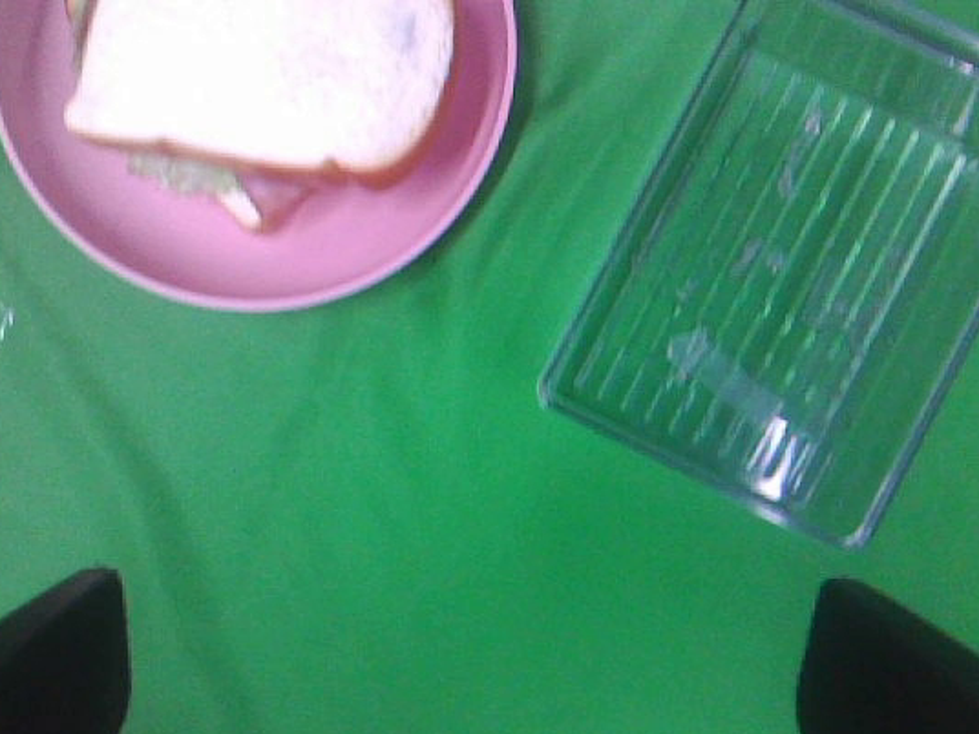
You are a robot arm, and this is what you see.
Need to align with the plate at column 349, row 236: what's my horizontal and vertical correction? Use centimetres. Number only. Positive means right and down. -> -4.4, -0.3
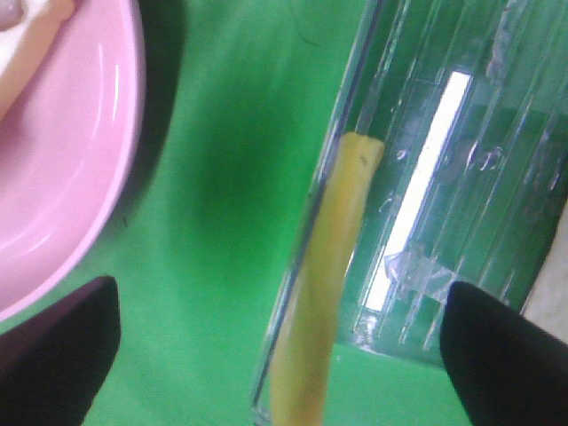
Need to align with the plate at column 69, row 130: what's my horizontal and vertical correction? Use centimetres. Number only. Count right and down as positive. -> -8.0, -3.5
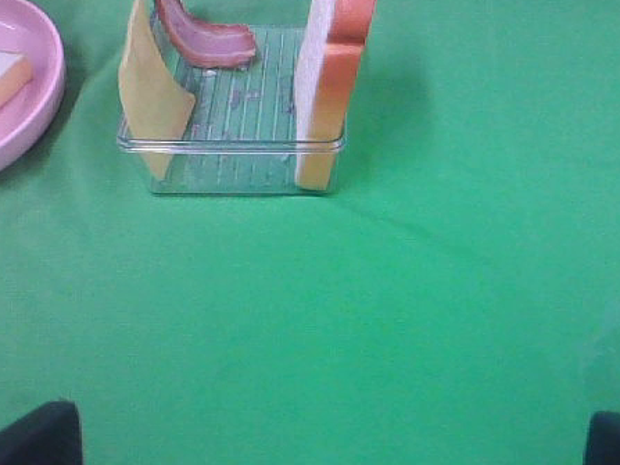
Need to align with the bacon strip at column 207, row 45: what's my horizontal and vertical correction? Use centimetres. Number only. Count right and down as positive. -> -8.6, -4.9
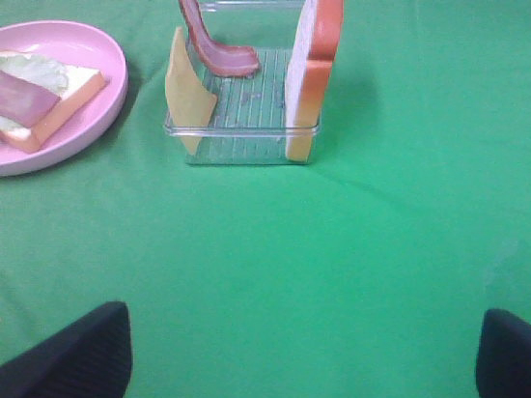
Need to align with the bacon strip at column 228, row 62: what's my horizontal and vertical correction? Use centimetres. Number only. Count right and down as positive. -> -7.6, -4.0
